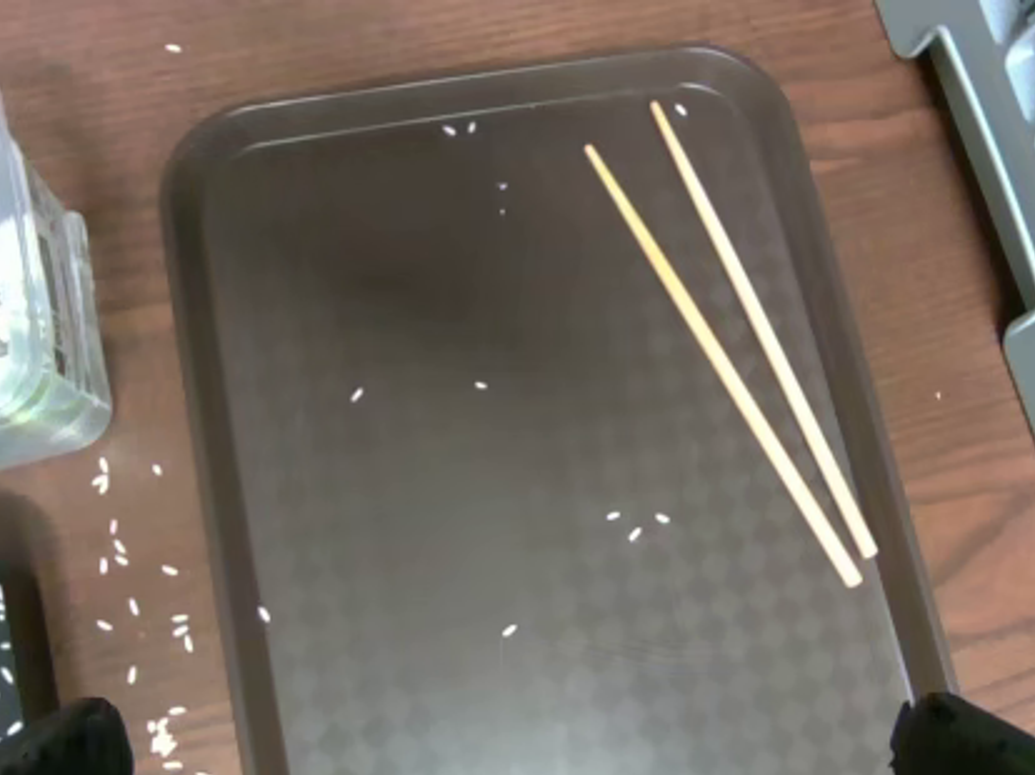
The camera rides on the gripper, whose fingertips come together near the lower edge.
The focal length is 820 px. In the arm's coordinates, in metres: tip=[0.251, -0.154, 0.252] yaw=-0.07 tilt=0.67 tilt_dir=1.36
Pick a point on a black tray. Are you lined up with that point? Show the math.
Black tray: at (491, 761)
Spot straight below the gripper: (447, 649)
Error right in the image ≈ 0.019 m
Error up in the image ≈ -0.046 m
Image right, in the arm's axes = (cos(yaw), sin(yaw)) = (cos(-0.07), sin(-0.07)) = (0.998, -0.070)
Image up, in the arm's axes = (-sin(yaw), cos(yaw)) = (0.070, 0.998)
Move = error right · image right + error up · image up = 0.019 · (0.998, -0.070) + (-0.046) · (0.070, 0.998) = (0.016, -0.047) m
Target = tip + move = (0.251, -0.154) + (0.016, -0.047) = (0.267, -0.201) m
Length of the move = √(0.016² + (-0.047)²) = 0.050 m
Lined up (within 0.02 m)? 0.050 ≥ 0.02, so no
